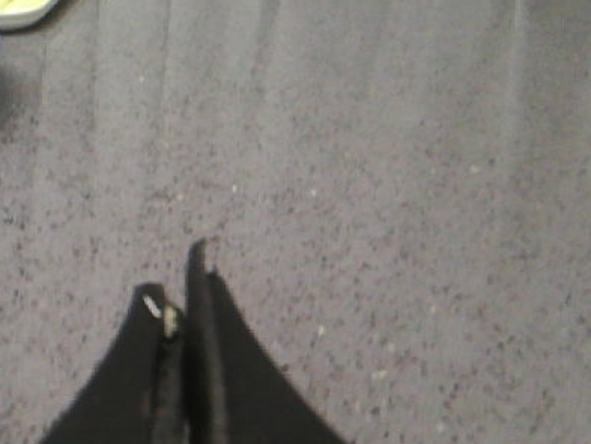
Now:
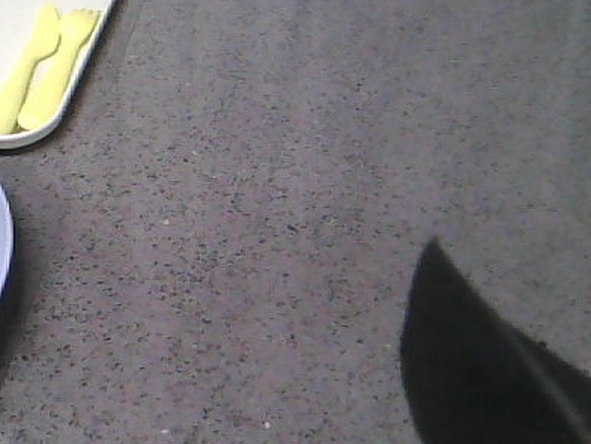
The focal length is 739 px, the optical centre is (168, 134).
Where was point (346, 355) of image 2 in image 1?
[309, 157]
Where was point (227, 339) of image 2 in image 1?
[198, 143]
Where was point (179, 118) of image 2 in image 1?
[156, 27]
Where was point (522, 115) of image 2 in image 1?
[469, 46]
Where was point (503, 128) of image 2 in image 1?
[452, 51]
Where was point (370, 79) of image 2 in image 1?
[332, 19]
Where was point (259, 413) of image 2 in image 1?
[227, 182]
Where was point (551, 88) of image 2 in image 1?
[494, 34]
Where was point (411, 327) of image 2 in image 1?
on the gripper
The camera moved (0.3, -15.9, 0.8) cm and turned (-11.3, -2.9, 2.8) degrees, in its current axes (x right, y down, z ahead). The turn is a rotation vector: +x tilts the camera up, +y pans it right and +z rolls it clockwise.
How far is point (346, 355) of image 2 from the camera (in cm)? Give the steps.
In image 1: (309, 157)
Lens distortion: small
With the camera's turn undone = (309, 157) rotated by (11.3, 2.9, -2.8) degrees = (348, 1)
Shift in y = 1 - 355 = -354 px
Pixels from centre = 1 - 134 = -133 px
Depth = (focal length × move down - pixels from centre × move ahead) / shift = (739 × (-15.9) - (-133) × 0.8) / (-354) = (-11750.1 - (-106.4)) / (-354) = -11643.7 / (-354) = 32.9 cm
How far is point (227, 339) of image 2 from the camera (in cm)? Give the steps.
In image 1: (198, 143)
Lens distortion: small
With the camera's turn undone = (198, 143) rotated by (11.3, 2.9, -2.8) degrees = (233, -7)
Shift in y = -7 - 339 = -346 px
Pixels from centre = -7 - 134 = -141 px
Depth = (focal length × move down - pixels from centre × move ahead) / shift = (739 × (-15.9) - (-141) × 0.8) / (-346) = (-11750.1 - (-112.8)) / (-346) = -11637.3 / (-346) = 33.6 cm
